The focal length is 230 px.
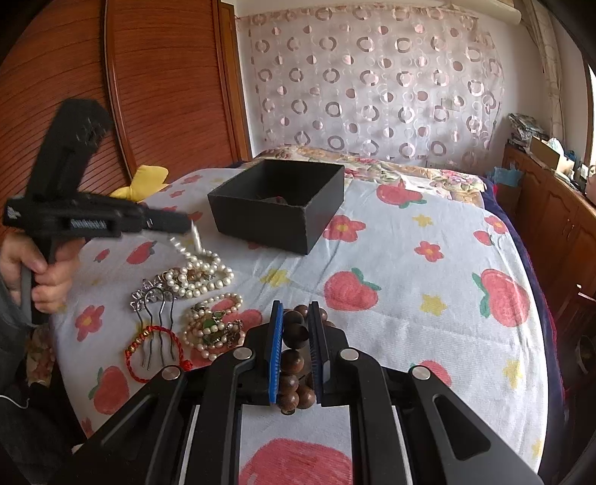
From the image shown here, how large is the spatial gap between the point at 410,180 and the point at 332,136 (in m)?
1.143

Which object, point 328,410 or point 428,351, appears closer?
point 328,410

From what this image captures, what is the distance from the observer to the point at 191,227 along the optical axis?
0.189 meters

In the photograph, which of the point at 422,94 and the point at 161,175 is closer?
the point at 161,175

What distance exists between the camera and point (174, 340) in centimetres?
16.3

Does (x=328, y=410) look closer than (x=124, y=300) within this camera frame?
Yes

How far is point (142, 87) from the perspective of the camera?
644 millimetres

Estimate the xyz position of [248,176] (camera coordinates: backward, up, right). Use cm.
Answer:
(-31.3, 9.2, -6.9)

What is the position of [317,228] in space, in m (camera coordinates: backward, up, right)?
(-0.245, 0.015, 0.020)

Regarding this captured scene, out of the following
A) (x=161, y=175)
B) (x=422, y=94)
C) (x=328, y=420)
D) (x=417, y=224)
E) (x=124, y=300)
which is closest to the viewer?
(x=328, y=420)

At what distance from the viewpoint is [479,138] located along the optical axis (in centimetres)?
134.3

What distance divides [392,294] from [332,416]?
11.5cm

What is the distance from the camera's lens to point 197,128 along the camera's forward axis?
1025 mm

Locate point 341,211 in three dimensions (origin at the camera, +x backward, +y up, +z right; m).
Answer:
(-0.305, 0.041, 0.057)

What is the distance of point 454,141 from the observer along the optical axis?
1.485m

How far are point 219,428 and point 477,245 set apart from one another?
1.013 ft

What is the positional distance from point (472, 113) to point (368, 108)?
0.916 m

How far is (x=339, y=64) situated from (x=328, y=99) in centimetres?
35.2

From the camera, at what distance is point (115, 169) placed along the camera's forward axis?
2.261 feet

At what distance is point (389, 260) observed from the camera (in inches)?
8.81

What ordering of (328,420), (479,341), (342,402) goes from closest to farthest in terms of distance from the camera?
(342,402), (328,420), (479,341)

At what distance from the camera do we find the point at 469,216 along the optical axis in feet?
0.918

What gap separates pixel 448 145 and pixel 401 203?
1819 millimetres
